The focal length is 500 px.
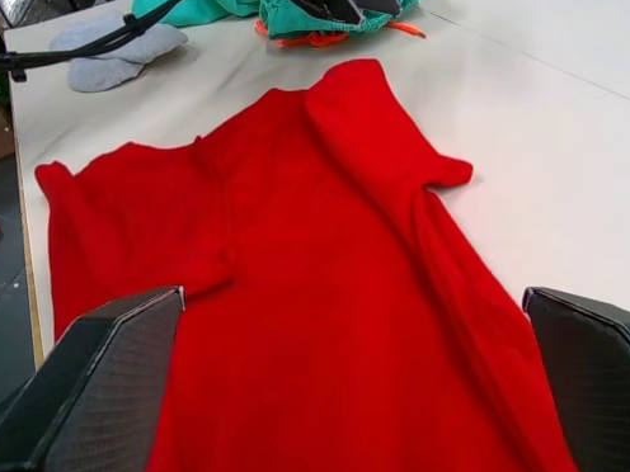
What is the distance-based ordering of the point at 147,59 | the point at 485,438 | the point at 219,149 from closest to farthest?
the point at 485,438 → the point at 219,149 → the point at 147,59

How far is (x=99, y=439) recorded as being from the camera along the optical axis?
0.210 feet

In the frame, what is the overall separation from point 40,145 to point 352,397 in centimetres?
34.2

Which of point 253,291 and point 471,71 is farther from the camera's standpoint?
point 471,71

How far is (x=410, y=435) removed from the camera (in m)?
0.183

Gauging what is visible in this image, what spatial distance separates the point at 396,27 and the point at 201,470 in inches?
16.01

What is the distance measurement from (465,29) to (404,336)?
325 mm

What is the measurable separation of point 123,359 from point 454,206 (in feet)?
0.770

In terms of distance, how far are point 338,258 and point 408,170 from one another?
0.232ft

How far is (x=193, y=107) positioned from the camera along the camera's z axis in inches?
16.04

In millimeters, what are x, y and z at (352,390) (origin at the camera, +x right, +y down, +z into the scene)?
(15, 63, 199)

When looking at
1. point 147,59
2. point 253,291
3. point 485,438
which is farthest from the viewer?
point 147,59

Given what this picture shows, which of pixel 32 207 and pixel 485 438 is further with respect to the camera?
pixel 32 207

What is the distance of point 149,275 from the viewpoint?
0.855 ft

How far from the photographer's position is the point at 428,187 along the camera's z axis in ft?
0.950

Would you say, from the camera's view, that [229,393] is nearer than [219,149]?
Yes

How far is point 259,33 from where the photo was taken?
0.492 metres

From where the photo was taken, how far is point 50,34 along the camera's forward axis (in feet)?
1.904

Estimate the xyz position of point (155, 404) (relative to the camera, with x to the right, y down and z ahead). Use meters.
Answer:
(-0.028, 0.029, 0.086)

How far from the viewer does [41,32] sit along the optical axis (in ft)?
1.952

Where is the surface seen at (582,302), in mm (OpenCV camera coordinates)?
(47, 12, 85)

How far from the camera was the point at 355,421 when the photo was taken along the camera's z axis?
0.624ft

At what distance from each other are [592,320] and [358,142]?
0.242 metres
